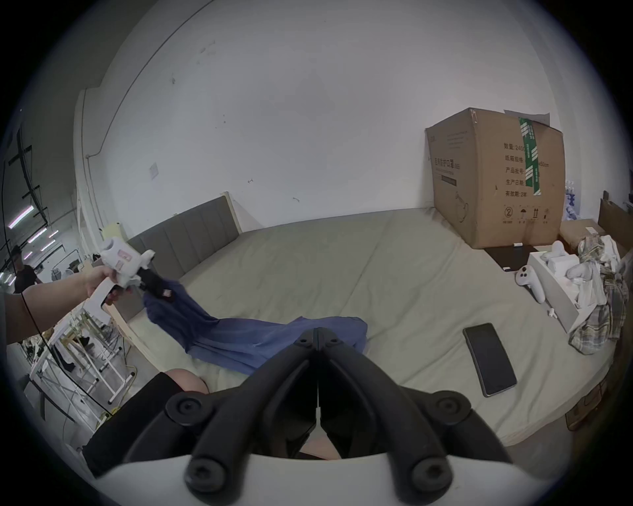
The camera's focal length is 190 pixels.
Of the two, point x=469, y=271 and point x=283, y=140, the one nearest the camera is point x=469, y=271.
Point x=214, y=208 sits 1255 mm from the camera.
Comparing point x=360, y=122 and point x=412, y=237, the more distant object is point x=360, y=122.
